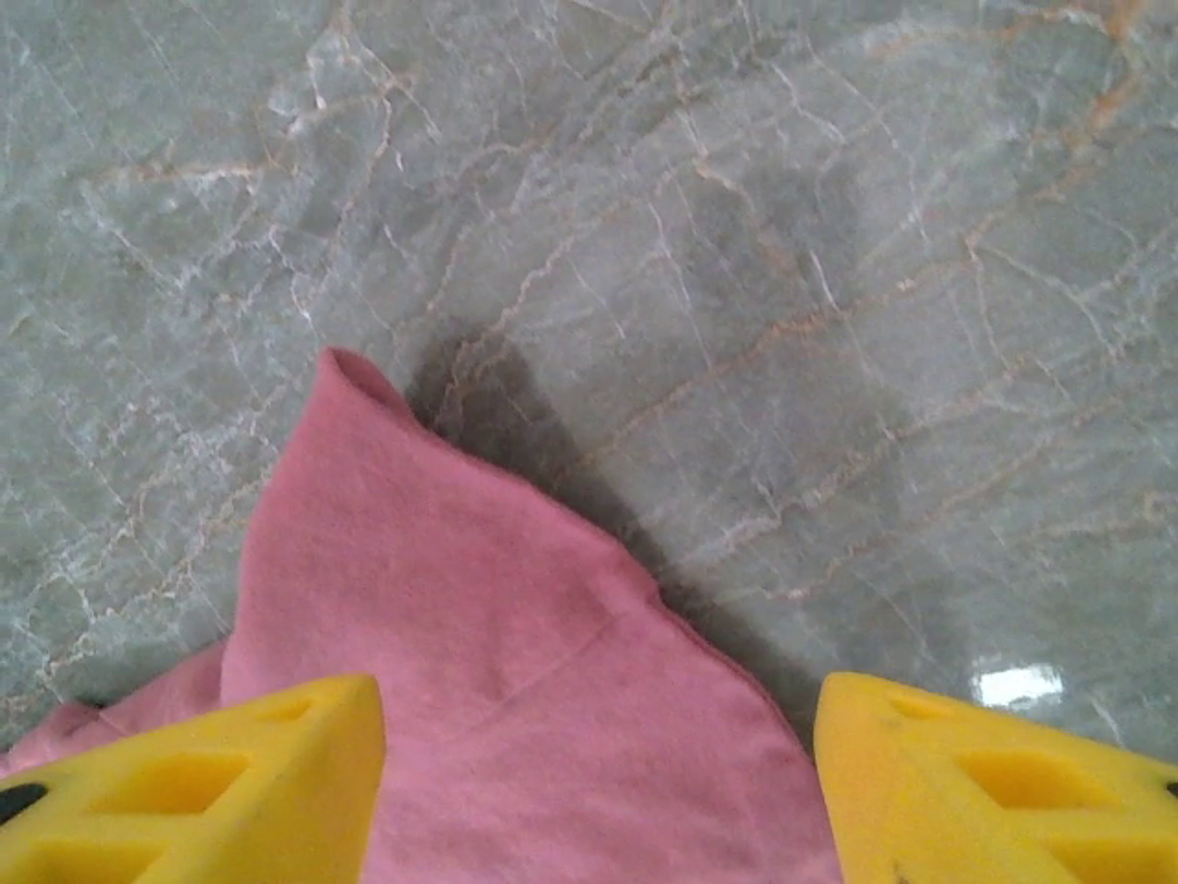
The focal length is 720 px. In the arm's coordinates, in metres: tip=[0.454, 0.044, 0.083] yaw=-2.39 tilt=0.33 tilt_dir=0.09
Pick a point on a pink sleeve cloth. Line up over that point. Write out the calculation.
Pink sleeve cloth: pixel (575, 741)
Spot straight below the gripper: (676, 532)
Gap right in the image ~ -0.020 m
Gap up in the image ~ -0.050 m
Image right, in the arm's axes = (cos(yaw), sin(yaw)) = (cos(-2.39), sin(-2.39)) = (-0.731, -0.683)
Image up, in the arm's axes = (-sin(yaw), cos(yaw)) = (0.683, -0.731)
Move = gap right * image right + gap up * image up = -0.020 * (-0.731, -0.683) + (-0.050) * (0.683, -0.731) = (-0.020, 0.050) m
Goal = tip + move = (0.454, 0.044) + (-0.020, 0.050) = (0.434, 0.094) m
Length of the move = sqrt((-0.020)**2 + 0.050**2) = 0.054 m
Lined up before the move (within 0.02 m)? 0.054 >= 0.02, so no
